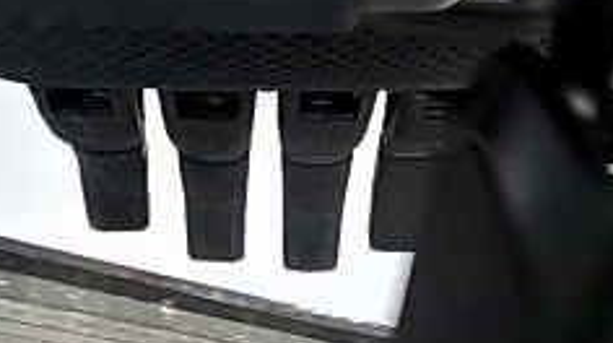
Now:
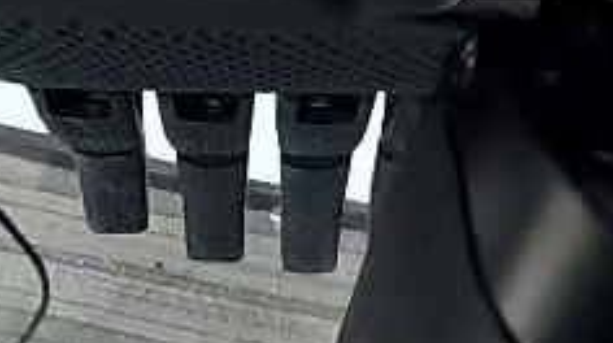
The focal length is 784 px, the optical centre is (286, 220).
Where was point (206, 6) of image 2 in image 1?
on the gripper
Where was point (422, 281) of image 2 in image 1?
on the gripper
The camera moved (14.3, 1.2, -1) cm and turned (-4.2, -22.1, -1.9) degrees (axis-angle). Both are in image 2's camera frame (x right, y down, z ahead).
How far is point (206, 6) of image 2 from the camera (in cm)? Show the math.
Match in image 1: it moves with the camera, so can't triangulate
Depth ≈ 5.3 cm
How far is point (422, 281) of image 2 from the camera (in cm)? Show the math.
Match in image 1: it moves with the camera, so can't triangulate
Depth ≈ 5.7 cm
